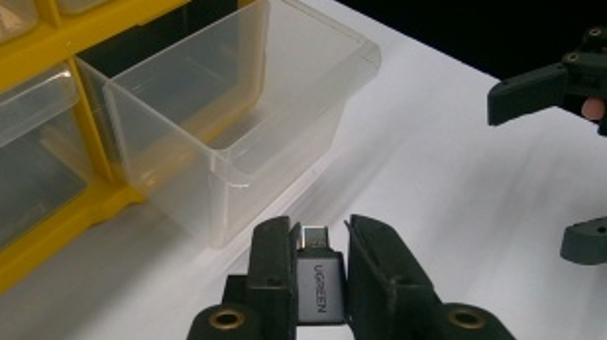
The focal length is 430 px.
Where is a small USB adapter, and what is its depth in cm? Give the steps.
Position in the image: (319, 274)
Edge pixels: (319, 226), (322, 322)
Apparent size = sqrt((322 - 319)^2 + (322 - 226)^2) = 96 px
Actual size ≈ 2.2 cm
Distance from the camera = focal length * actual size / apparent size = 430 * 2.2 / 96 = 9.9 cm
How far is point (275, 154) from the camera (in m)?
0.183
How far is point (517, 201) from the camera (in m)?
0.307
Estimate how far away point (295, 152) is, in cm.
24.5
